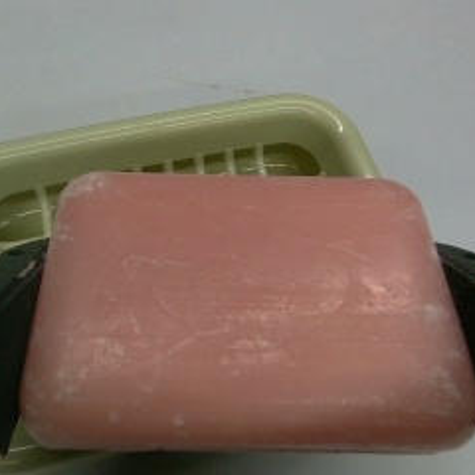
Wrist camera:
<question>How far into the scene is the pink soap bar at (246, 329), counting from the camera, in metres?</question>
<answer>About 0.066 metres.</answer>
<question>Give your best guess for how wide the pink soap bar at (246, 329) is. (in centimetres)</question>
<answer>About 4.5 centimetres.</answer>
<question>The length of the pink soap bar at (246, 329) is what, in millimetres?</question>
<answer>About 68 millimetres.</answer>
